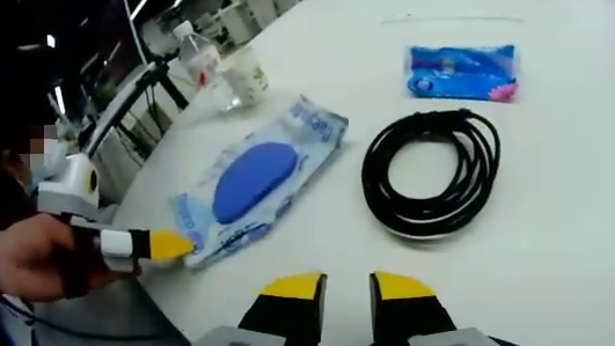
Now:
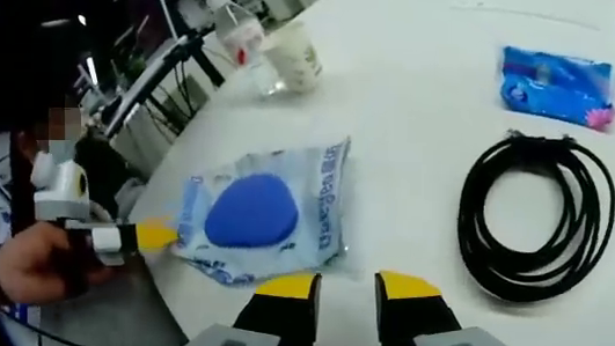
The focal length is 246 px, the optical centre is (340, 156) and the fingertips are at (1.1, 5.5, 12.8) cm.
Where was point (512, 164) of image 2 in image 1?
[412, 137]
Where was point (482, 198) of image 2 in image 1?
[386, 165]
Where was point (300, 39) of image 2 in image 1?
[250, 61]
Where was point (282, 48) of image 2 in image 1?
[235, 69]
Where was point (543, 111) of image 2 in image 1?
[447, 94]
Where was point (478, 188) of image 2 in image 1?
[380, 158]
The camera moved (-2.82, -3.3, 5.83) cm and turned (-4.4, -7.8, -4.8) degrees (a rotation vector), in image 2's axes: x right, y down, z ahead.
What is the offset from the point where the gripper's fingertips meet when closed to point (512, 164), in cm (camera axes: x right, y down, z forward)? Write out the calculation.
Match in image 1: (412, 137)
Lens distortion: too large to triangulate
Depth ≈ 14.4 cm
Right of the camera ≈ 12.2 cm
Down from the camera ≈ 0.6 cm
Offset = (right, down, depth) - fingertips = (12.2, 0.6, 14.4) - (1.1, 5.5, 12.8) = (11.1, -4.9, 1.6) cm
Between the fingers? no
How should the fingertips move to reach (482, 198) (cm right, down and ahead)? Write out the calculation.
Match in image 1: (386, 165)
Lens distortion: too large to triangulate
Depth ≈ 14.0 cm
Right of the camera ≈ 9.3 cm
Down from the camera ≈ 2.7 cm
Offset = (right, down, depth) - fingertips = (9.3, 2.7, 14.0) - (1.1, 5.5, 12.8) = (8.2, -2.8, 1.2) cm
Between the fingers? no
